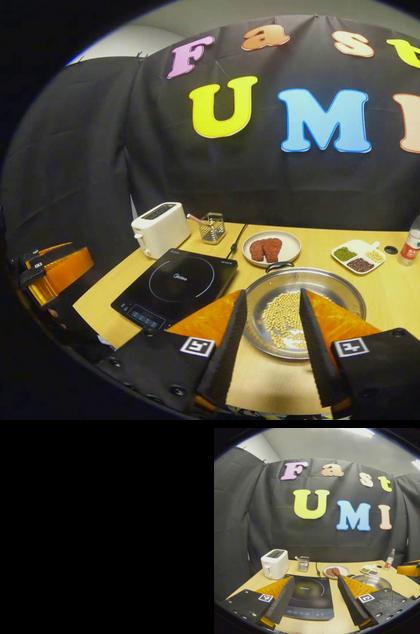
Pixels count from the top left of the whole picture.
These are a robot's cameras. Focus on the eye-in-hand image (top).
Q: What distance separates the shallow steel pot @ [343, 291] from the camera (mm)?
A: 308 millimeters.
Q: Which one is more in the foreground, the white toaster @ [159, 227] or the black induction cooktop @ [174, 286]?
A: The black induction cooktop.
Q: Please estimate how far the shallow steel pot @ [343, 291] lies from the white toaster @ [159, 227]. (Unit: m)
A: 0.609 meters.
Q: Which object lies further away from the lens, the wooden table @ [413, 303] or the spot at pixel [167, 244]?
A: The spot at pixel [167, 244].
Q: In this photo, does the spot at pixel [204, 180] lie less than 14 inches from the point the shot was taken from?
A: No.
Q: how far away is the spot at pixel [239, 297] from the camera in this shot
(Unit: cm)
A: 12.5 centimeters.
